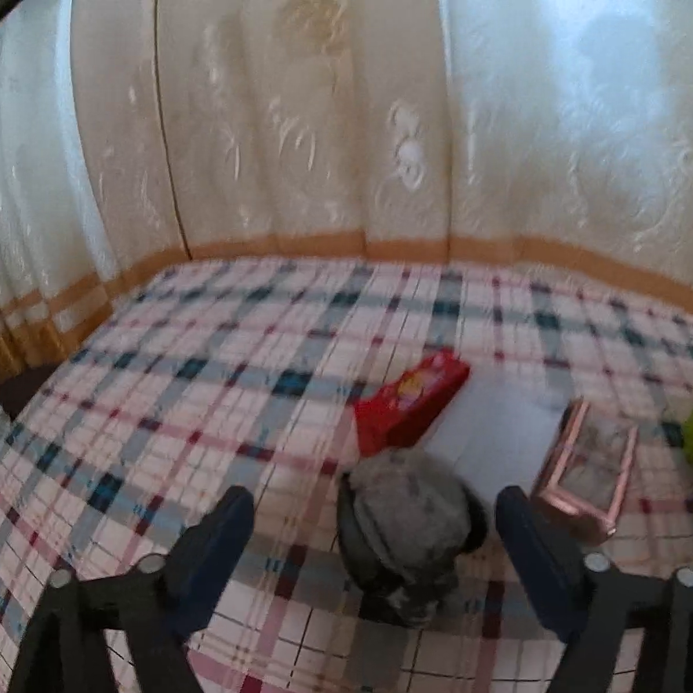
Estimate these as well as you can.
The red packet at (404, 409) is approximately three centimetres in width.
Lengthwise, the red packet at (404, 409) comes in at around seven centimetres.
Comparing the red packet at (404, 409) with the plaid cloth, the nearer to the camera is the red packet.
